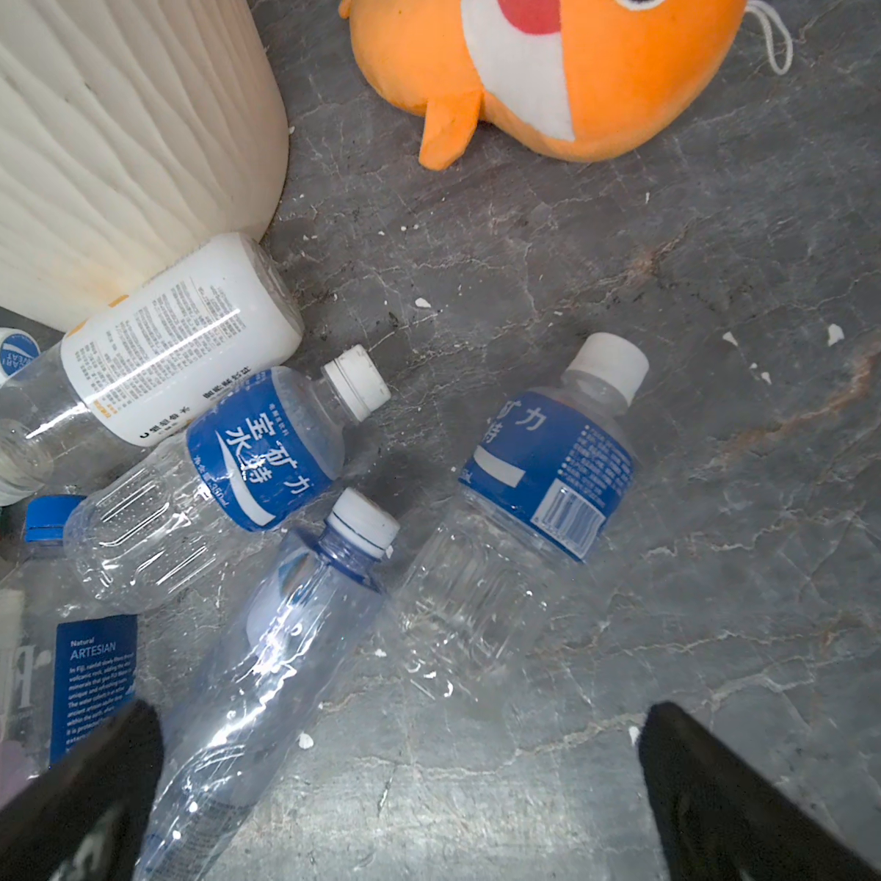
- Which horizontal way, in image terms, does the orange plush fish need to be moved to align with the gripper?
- left
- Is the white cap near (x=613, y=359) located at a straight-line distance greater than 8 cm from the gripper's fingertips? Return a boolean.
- true
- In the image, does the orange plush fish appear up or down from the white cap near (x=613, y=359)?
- up
